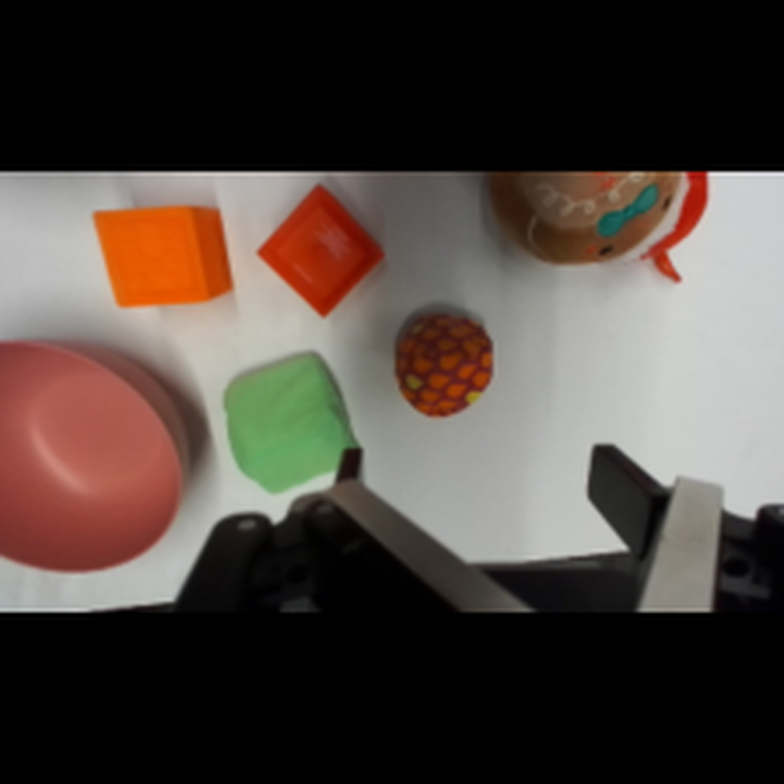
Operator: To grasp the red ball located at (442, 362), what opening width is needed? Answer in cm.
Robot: 6.2 centimeters
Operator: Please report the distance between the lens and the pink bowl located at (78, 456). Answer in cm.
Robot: 33.9 centimeters
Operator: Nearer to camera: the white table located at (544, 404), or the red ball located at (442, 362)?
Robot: the red ball
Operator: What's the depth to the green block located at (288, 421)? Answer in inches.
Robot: 11.8 inches
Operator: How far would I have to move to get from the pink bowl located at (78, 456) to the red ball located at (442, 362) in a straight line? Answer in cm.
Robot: 30.1 centimeters
